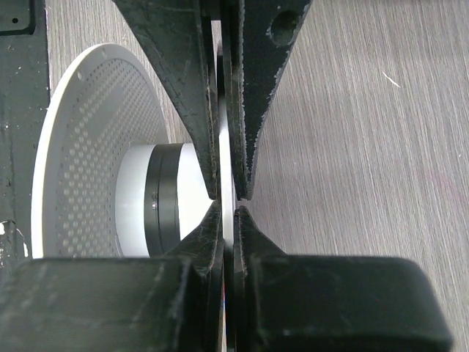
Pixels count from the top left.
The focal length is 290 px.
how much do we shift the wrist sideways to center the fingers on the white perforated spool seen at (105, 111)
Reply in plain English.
6.3 centimetres to the left.
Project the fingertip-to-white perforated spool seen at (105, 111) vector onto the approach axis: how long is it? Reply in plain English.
The white perforated spool seen at (105, 111): 3.5 centimetres.
